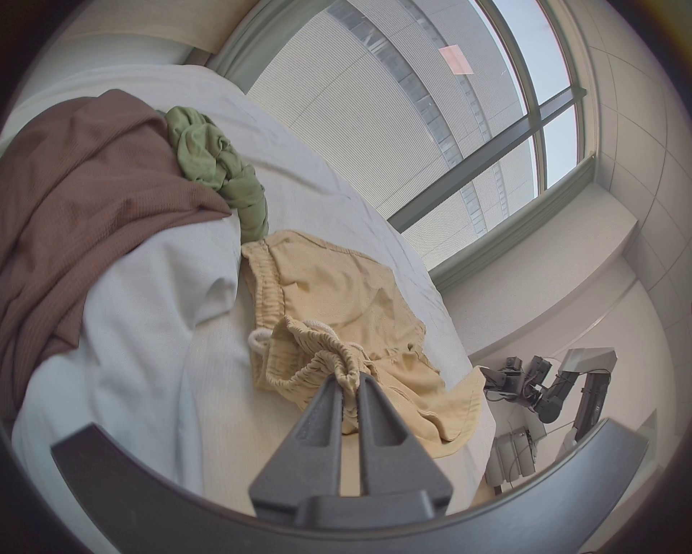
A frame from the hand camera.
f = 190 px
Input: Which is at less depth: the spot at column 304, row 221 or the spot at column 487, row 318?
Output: the spot at column 304, row 221
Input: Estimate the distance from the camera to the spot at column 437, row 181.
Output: around 1.30 metres
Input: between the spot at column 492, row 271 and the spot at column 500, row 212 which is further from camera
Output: the spot at column 492, row 271
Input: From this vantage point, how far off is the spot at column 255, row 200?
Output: around 0.19 metres
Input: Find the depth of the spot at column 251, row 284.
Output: around 0.18 metres
